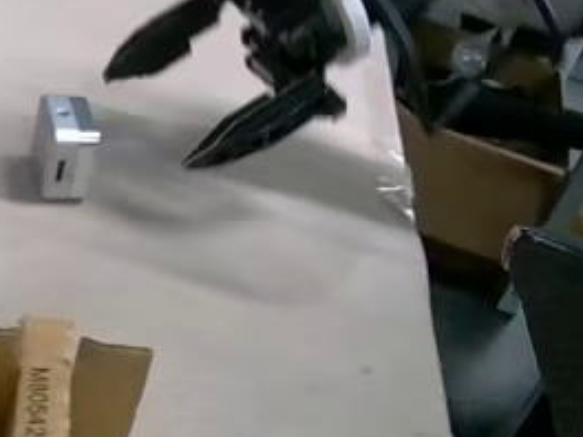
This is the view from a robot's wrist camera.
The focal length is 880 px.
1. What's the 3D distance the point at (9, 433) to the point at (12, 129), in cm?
The distance of the point at (9, 433) from the point at (12, 129) is about 21.7 cm.
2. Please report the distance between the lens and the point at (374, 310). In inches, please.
The point at (374, 310) has a depth from the camera of 16.5 in.
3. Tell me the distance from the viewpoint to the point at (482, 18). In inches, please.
The distance between the lens and the point at (482, 18) is 17.3 in.
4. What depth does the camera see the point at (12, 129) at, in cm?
The camera is separated from the point at (12, 129) by 43.6 cm.
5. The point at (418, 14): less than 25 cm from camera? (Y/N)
N.
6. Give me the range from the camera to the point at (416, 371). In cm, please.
The estimated depth of the point at (416, 371) from the camera is 39.5 cm.
